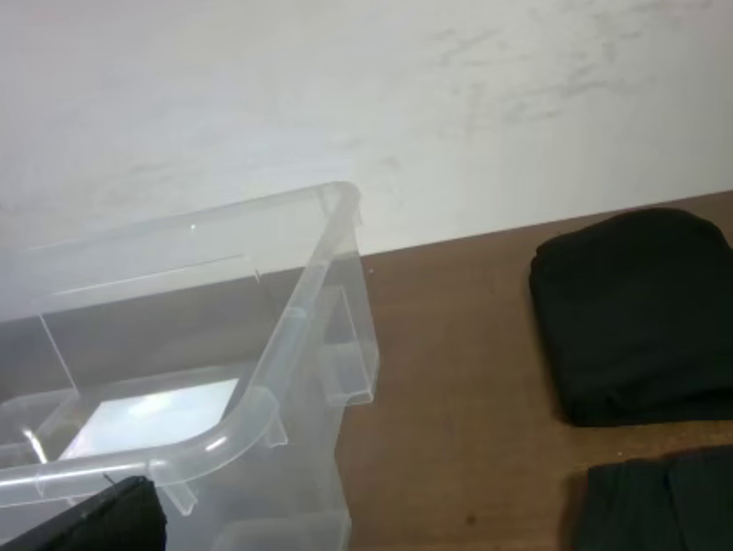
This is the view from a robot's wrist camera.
Q1. Along the approach direction, how far is the black garment near x=681, y=342 past the fingertips (inches)? No need to be exact.
A1. 9 in

Q2. Say whether the black garment near x=681, y=342 is left of the gripper.
A2. no

